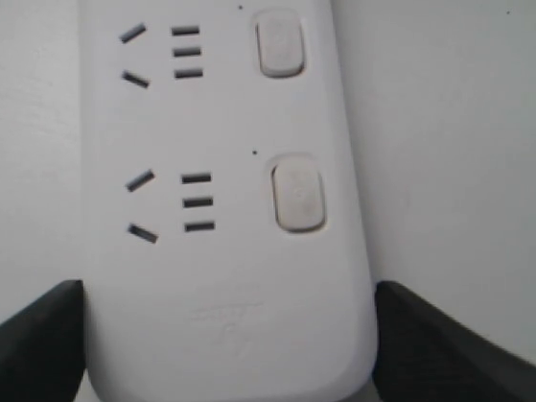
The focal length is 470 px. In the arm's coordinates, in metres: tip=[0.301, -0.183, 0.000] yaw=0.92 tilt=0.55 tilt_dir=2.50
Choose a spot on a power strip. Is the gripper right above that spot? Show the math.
Power strip: pixel (224, 240)
Where the gripper would land: (234, 334)
Offset right in the picture ≈ -0.003 m
Offset up in the picture ≈ 0.022 m
Picture right, in the arm's axes = (cos(yaw), sin(yaw)) = (cos(0.92), sin(0.92)) = (0.606, 0.796)
Picture up, in the arm's axes = (-sin(yaw), cos(yaw)) = (-0.796, 0.606)
Move = offset right · picture right + offset up · picture up = -0.003 · (0.606, 0.796) + 0.022 · (-0.796, 0.606) = (-0.019, 0.011) m
New position = tip + move = (0.301, -0.183) + (-0.019, 0.011) = (0.282, -0.172) m
Length of the move = √((-0.019)² + 0.011²) = 0.022 m
Lined up (within 0.02 m)? 0.022 ≥ 0.02, so no
